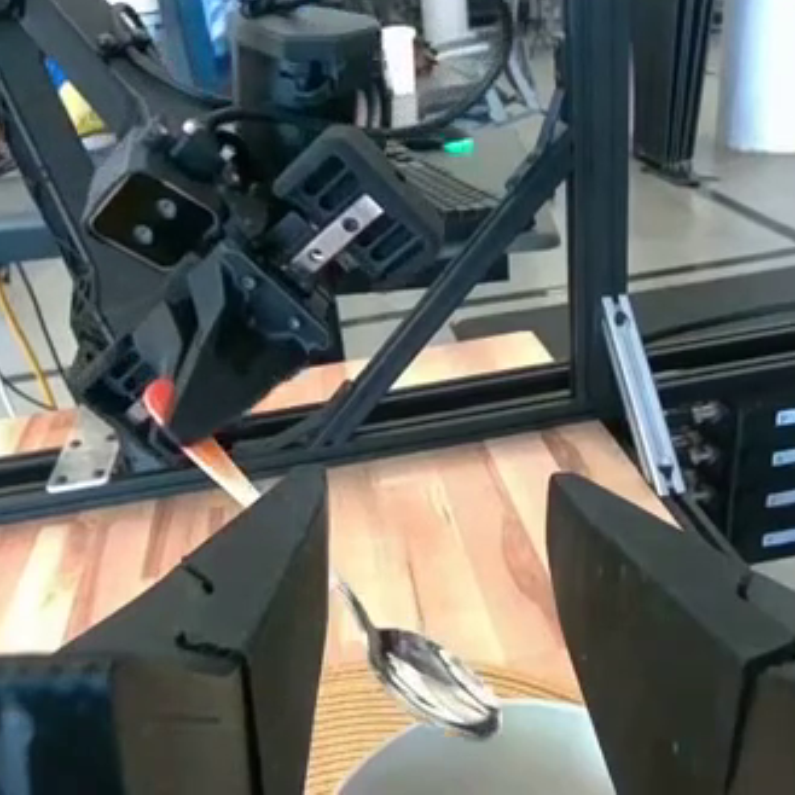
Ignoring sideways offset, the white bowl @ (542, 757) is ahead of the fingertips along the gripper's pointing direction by 16.6 cm.
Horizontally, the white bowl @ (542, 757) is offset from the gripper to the right.
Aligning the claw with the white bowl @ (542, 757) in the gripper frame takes 6.3 cm right and 22.1 cm down.
